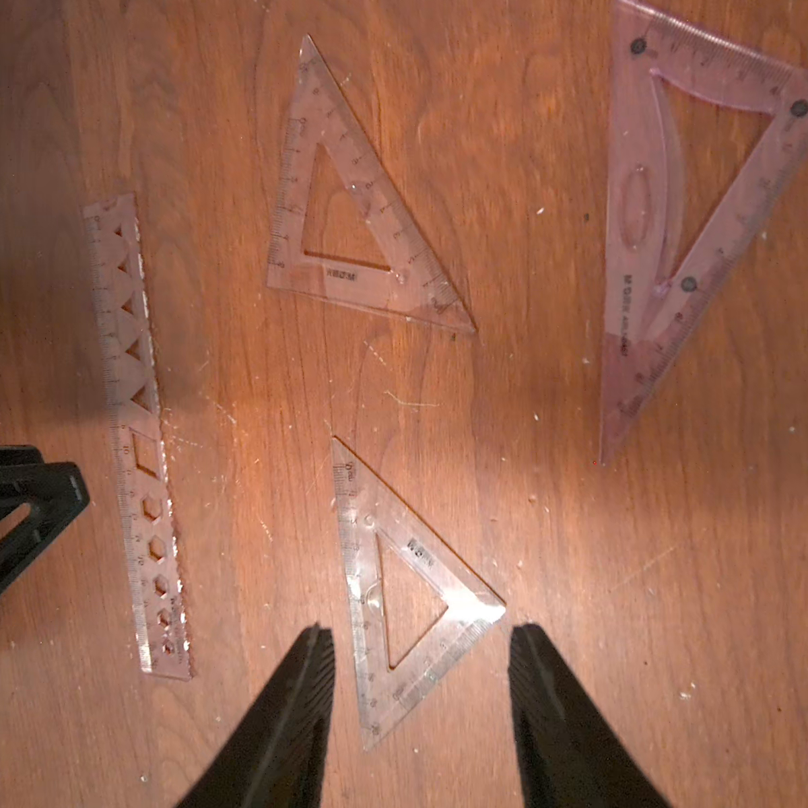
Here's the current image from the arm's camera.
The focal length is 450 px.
Q: Sighting down the gripper, is the small set square at (407, 595) within 3.3 cm of that line?
A: no
Q: Is the separation between the straight ruler at (138, 433) and the tool tip below 10 cm?
A: no
Q: Measured only along the gripper's pointing direction, how far away from the fingertips is the small set square at (407, 595)?
A: approximately 6 cm
